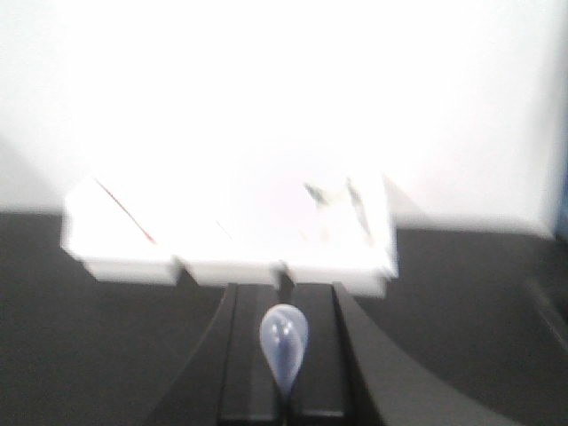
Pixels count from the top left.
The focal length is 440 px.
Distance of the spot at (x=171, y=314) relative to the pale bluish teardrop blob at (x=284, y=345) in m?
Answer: 0.539
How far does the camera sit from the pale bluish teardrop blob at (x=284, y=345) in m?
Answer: 0.092
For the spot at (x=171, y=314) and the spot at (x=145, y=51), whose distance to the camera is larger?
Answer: spot at (x=145, y=51)
